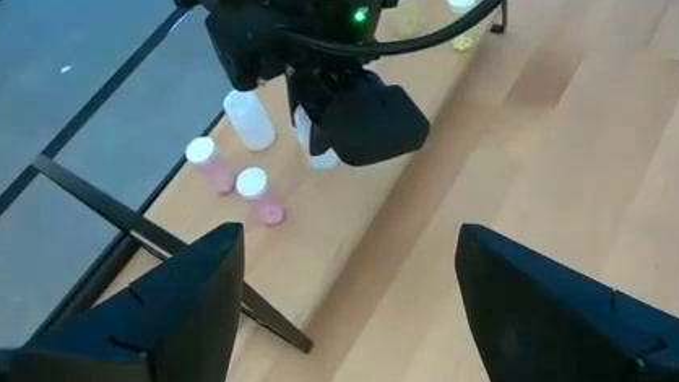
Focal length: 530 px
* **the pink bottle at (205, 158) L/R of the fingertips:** Left
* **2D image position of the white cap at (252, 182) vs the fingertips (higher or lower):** Higher
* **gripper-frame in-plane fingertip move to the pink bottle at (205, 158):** Left by 3.7 inches, down by 3.8 inches
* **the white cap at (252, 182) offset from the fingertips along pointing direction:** 11.9 inches
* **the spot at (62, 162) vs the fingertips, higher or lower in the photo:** Higher
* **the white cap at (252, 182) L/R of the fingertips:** Left
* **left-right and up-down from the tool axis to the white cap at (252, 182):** Left by 2.0 inches, down by 4.1 inches
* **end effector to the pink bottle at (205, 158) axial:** 13.1 inches
